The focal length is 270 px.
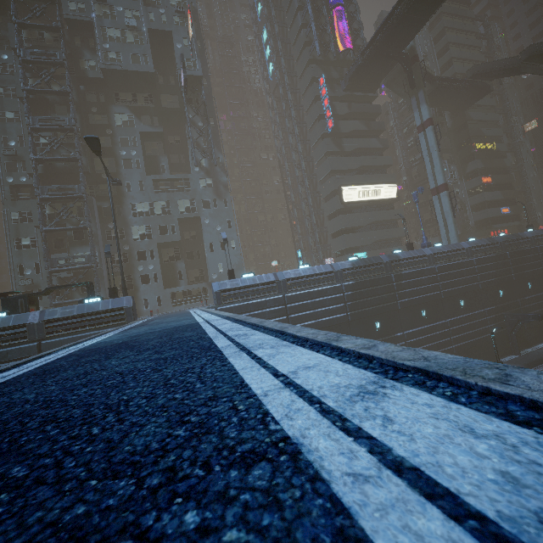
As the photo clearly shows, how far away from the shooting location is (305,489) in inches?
30.9

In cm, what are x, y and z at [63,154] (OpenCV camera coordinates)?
(-2417, -1354, 3150)

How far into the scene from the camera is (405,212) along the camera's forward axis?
58.0 meters

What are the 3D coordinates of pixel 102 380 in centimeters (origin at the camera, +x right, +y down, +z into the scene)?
(-166, 107, 266)

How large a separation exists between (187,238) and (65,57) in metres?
24.6

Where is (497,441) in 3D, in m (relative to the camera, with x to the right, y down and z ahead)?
(0.71, 0.53, 0.85)

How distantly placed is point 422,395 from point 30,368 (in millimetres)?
5756

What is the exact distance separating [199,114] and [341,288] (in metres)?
31.7

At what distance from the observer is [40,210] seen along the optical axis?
1144 inches

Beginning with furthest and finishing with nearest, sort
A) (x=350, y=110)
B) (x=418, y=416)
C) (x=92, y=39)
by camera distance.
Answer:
1. (x=350, y=110)
2. (x=92, y=39)
3. (x=418, y=416)

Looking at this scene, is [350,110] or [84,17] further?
[350,110]

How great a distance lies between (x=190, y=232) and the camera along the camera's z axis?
40.8 metres

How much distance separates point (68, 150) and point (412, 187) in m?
55.4

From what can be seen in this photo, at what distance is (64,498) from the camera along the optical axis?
95 centimetres

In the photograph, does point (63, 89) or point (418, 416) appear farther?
point (63, 89)

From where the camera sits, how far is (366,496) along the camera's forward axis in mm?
723

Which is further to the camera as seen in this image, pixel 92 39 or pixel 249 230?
pixel 249 230

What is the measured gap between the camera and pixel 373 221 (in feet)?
139

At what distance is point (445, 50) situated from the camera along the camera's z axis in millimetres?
50656

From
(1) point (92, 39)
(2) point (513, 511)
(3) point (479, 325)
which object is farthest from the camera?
(1) point (92, 39)

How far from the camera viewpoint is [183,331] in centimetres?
607

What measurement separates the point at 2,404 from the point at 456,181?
196 feet

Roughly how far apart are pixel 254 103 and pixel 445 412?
265 ft
